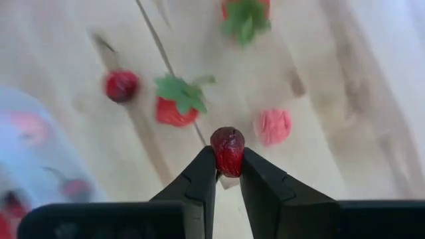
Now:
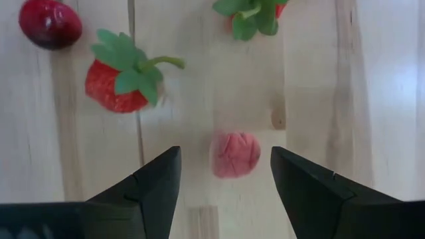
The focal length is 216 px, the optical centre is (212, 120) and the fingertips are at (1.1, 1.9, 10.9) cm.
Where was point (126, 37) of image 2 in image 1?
[168, 74]
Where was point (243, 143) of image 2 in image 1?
[276, 116]
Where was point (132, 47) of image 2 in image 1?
[175, 80]
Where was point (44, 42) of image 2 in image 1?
[119, 99]
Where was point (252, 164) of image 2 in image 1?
[288, 128]
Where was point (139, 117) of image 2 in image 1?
[195, 123]
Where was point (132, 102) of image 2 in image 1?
[190, 116]
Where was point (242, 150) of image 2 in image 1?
[277, 120]
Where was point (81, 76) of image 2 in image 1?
[148, 111]
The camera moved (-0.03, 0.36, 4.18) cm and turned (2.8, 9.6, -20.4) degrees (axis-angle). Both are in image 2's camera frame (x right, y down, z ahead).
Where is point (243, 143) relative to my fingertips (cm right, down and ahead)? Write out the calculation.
In image 1: (276, 116)
Lens distortion: small
Corrected for the turn = (276, 116) rotated by (-2.8, -9.6, 20.4) degrees = (235, 142)
Parallax in x = 235 - 243 = -8 px, too small to triangulate
Depth ≈ 10.8 cm
Right of the camera = (x - centre x) * depth / focal length = (243 - 212) * 10.8 / 216 = 1.6 cm
Down from the camera = (y - centre y) * depth / focal length = (143 - 120) * 10.8 / 216 = 1.2 cm
From the fingertips = (right, down, depth) - fingertips = (1.6, 1.2, 10.8) - (1.1, 1.9, 10.9) = (0.5, -0.7, -0.1) cm
Would closing now pinch that exact spot? yes
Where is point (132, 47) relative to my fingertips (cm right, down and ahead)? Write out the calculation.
In image 1: (175, 80)
Lens distortion: small
Corrected for the turn = (175, 80) rotated by (-2.8, -9.6, 20.4) degrees = (153, 72)
Parallax in y = 72 - 47 = 25 px
Pixels from centre = 72 - 120 = -48 px
Depth = (focal length * move down - pixels from centre * move ahead) / parallax = (216 * 0.36 - (-48) * 4.18) / 25 = (77.76 - (-200.64)) / 25 = 278.4 / 25 = 11.1 cm
Right of the camera = (x - centre x) * depth / focal length = (132 - 212) * 11.1 / 216 = -4.1 cm
Down from the camera = (y - centre y) * depth / focal length = (47 - 120) * 11.1 / 216 = -3.8 cm
From the fingertips = (right, down, depth) - fingertips = (-4.1, -3.8, 11.1) - (1.1, 1.9, 10.9) = (-5.2, -5.7, 0.2) cm
Would closing now pinch that exact spot? no
